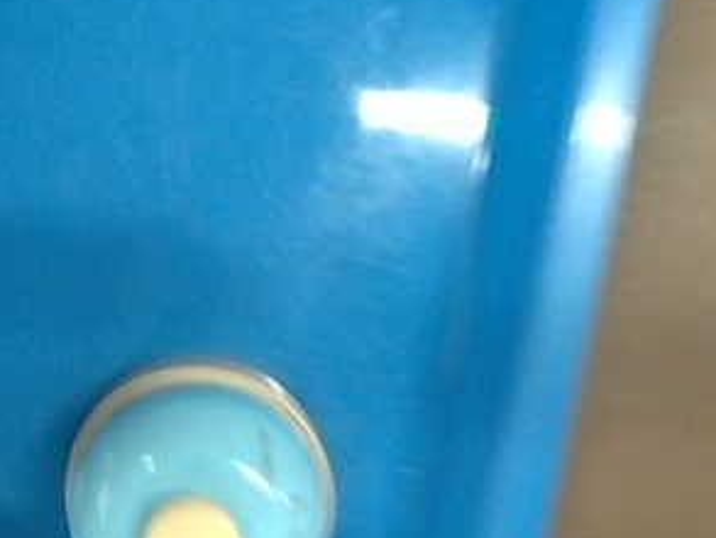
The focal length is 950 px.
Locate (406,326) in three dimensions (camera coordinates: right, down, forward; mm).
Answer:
(12, 15, 240)

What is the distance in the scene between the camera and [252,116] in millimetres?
231

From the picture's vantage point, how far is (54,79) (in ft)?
0.738

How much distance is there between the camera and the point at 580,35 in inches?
8.35

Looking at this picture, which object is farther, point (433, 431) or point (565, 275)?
point (433, 431)

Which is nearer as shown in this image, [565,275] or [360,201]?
[565,275]

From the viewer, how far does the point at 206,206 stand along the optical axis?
9.12 inches

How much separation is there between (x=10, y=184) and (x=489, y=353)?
0.122 m

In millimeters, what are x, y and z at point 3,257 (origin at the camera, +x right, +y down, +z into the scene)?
(-86, -3, 227)

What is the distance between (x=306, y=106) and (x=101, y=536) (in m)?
0.111

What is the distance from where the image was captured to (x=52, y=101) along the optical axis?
0.739ft

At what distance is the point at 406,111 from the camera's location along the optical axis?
0.235 m

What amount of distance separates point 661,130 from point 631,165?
0.037 ft

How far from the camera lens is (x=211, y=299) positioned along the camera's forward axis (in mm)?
234

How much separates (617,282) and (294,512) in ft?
0.340

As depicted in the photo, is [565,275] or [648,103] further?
[648,103]

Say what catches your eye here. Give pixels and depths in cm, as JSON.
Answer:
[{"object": "blue bell", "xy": [199, 500], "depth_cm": 20.0}]

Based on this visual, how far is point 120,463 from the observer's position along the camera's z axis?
0.203 meters
